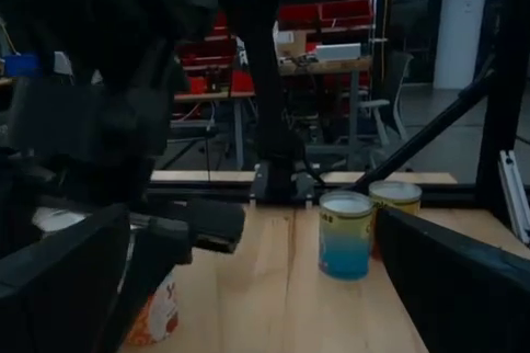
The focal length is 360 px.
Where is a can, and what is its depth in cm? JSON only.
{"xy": [344, 205], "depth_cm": 45.1}
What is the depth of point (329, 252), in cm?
46.6
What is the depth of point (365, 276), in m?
0.47
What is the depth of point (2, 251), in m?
0.20
